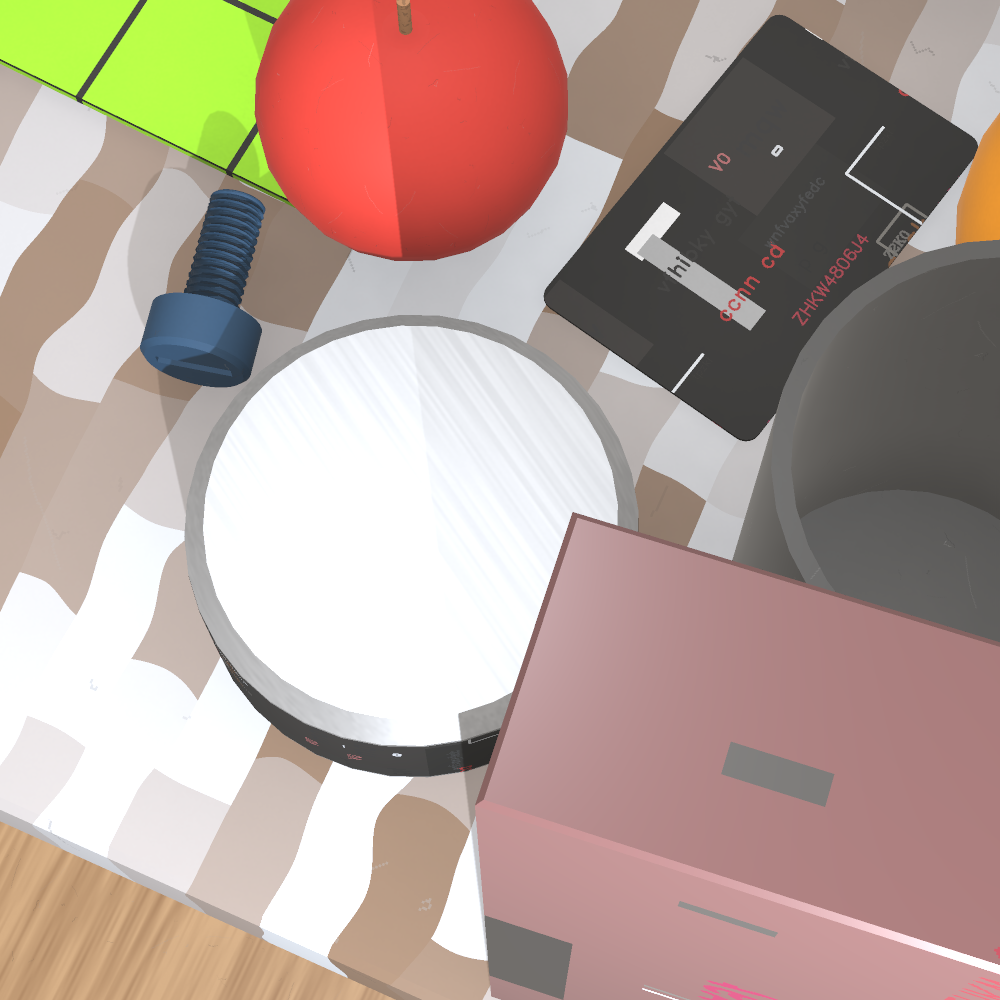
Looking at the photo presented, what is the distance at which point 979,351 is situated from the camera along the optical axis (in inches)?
15.34

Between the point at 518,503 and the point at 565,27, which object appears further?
the point at 565,27

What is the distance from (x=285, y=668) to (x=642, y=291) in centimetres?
11.8

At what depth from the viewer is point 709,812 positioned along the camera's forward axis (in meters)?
0.258

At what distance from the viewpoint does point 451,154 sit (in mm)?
430

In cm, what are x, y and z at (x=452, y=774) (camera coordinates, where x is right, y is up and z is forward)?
(-0.9, -5.3, 44.4)

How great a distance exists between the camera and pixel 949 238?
0.480 meters

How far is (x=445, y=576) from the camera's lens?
42.0 centimetres

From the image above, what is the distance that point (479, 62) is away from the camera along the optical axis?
429 mm

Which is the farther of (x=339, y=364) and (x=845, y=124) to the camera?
(x=845, y=124)

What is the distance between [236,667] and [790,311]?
0.460 feet

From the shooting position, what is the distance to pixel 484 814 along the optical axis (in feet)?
0.860

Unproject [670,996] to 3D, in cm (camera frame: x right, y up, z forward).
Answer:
(2.6, -7.6, 35.2)

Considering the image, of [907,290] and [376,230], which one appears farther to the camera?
[376,230]

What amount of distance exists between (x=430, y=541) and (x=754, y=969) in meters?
0.139

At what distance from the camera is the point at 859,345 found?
37.0 cm

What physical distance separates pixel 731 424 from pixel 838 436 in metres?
0.053

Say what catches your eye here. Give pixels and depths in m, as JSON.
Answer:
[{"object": "bolt", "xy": [209, 307], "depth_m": 0.452}, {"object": "card", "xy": [759, 223], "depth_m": 0.481}]
